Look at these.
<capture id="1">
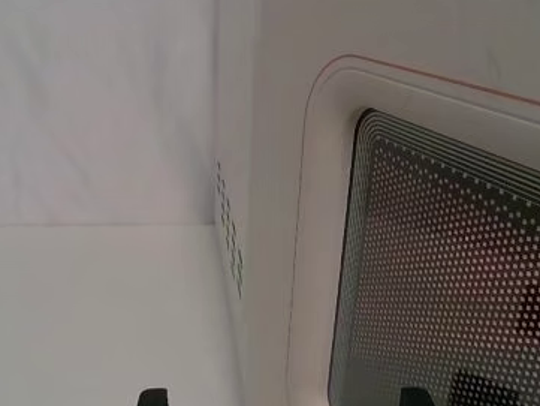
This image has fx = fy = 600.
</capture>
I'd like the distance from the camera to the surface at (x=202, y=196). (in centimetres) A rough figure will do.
57 cm
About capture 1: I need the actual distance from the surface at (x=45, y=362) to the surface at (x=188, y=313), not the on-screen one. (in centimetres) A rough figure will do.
11 cm
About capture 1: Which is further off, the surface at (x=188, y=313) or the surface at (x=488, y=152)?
the surface at (x=188, y=313)
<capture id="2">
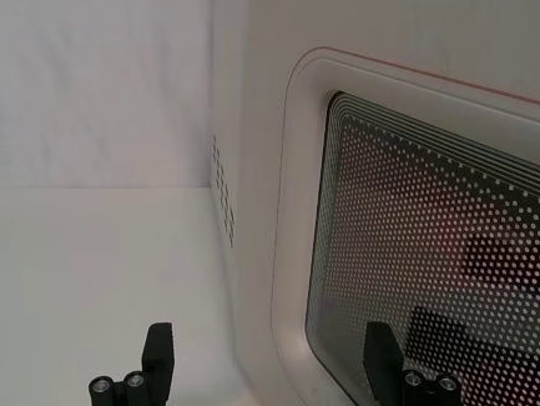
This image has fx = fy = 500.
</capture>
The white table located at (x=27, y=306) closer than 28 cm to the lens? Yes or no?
no
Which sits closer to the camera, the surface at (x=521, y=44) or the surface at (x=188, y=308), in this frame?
the surface at (x=521, y=44)
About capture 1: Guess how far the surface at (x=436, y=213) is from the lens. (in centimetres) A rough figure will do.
17 cm
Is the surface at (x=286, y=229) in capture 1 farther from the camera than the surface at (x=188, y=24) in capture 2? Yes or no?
no
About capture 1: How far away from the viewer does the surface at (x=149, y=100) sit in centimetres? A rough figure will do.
53 cm
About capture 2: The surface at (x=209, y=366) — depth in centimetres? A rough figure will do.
33 cm
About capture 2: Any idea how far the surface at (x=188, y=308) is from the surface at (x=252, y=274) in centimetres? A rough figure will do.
13 cm
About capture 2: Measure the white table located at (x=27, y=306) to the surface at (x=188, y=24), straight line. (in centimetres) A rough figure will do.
31 cm
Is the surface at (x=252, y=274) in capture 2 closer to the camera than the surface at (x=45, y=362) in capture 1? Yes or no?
yes
